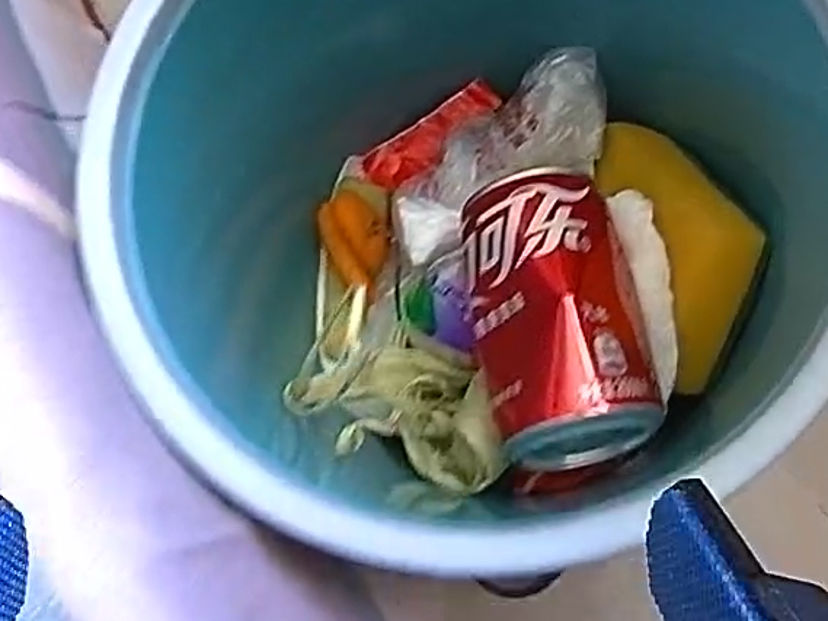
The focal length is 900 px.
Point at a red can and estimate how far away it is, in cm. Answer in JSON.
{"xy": [556, 319], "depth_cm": 28.3}
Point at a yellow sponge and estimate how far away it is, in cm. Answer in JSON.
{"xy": [710, 240], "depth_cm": 30.7}
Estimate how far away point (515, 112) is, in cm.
38.0
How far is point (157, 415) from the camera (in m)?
0.23
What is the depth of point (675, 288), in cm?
31.3
